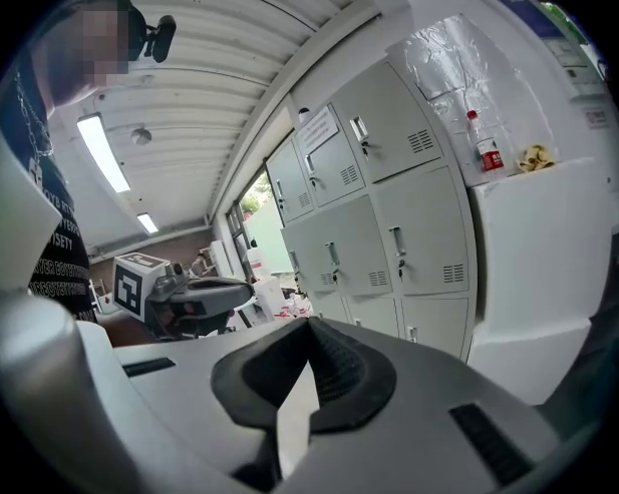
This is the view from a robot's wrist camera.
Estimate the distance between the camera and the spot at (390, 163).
About 17.6 inches.

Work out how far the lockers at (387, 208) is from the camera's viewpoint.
About 20.0 inches.

